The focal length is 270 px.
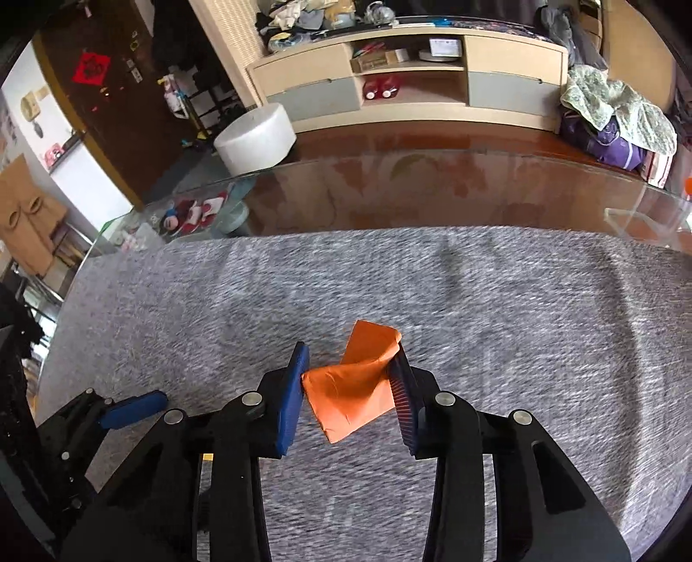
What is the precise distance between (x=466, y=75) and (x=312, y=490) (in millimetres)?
1305

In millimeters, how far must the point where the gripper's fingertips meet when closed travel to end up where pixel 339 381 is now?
24

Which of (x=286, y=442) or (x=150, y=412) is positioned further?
(x=150, y=412)

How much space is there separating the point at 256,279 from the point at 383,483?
0.527ft

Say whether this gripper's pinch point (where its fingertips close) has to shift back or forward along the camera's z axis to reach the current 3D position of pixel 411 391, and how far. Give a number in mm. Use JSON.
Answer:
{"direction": "back", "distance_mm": 48}

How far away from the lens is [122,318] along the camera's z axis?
22.0 centimetres

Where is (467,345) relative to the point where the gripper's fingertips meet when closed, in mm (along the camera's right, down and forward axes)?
(65, -4, 2)

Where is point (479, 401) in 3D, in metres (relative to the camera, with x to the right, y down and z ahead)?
(0.068, 0.059, 0.113)

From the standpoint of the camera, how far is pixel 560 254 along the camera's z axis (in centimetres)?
14.0

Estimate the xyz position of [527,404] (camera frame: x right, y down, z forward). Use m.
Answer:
(0.094, 0.062, 0.104)

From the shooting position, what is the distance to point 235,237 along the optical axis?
23.7cm

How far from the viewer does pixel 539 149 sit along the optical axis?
796mm

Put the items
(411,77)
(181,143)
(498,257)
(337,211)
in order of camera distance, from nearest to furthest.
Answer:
(498,257) < (337,211) < (411,77) < (181,143)

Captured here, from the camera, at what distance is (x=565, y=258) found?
0.451 feet

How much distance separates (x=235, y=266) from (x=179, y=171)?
6.238ft

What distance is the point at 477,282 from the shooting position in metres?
0.148

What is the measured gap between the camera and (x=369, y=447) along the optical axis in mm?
116

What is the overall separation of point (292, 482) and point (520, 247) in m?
0.201

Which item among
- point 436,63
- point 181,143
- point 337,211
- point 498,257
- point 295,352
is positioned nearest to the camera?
point 295,352

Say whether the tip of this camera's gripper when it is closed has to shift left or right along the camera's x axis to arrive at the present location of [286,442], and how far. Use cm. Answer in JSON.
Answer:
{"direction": "left", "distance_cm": 1.8}

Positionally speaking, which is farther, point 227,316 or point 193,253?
point 193,253

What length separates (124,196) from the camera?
1204 millimetres

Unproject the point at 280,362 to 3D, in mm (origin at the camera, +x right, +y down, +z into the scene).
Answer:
(-40, 47, 153)

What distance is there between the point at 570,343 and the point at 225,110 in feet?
6.740

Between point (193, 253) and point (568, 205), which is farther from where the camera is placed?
point (193, 253)

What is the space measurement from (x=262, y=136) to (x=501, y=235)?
39.17 inches

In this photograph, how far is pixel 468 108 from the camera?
909 millimetres
